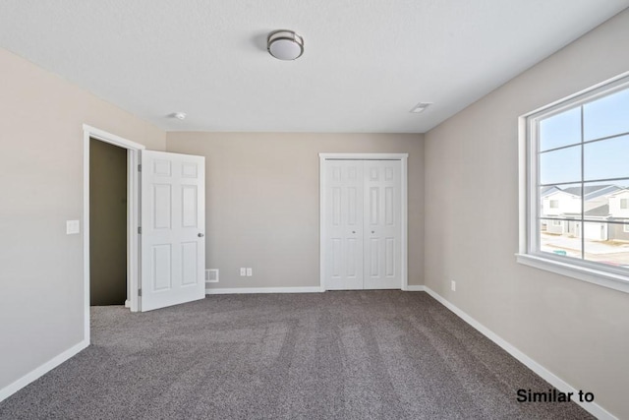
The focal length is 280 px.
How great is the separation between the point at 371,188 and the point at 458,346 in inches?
94.1

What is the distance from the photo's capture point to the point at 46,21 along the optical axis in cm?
165

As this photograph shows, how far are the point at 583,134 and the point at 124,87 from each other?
12.2ft

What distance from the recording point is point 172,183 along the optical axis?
12.0 ft

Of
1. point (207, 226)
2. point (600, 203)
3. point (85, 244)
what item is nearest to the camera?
point (600, 203)

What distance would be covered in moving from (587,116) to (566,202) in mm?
593

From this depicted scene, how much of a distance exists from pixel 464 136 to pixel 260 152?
2.71m

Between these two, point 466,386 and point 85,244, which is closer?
point 466,386

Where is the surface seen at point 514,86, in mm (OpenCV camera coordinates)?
(1719, -1064, 2385)

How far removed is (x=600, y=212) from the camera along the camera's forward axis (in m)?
1.78

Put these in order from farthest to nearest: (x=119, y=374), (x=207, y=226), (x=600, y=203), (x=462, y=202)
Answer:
(x=207, y=226), (x=462, y=202), (x=119, y=374), (x=600, y=203)

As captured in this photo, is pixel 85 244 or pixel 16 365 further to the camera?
pixel 85 244

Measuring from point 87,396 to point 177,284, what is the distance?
5.96ft

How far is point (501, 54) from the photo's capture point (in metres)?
2.01

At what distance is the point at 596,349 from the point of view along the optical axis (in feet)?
5.64

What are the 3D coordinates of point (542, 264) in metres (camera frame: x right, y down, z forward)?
(1.74, 0.41, 2.12)

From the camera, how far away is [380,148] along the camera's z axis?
4246mm

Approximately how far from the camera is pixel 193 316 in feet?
10.8

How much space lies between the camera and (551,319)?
204 cm

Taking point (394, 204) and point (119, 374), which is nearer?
point (119, 374)

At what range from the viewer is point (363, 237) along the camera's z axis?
4293mm

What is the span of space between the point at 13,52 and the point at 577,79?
3893mm

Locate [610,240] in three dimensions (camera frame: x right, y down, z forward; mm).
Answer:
(1842, 189, 1726)
